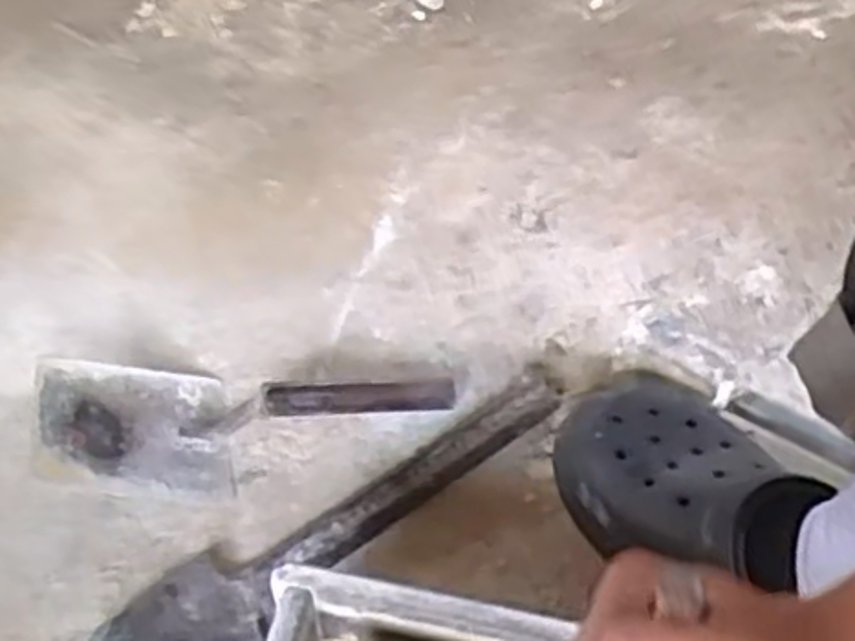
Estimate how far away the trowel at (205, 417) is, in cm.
74.6
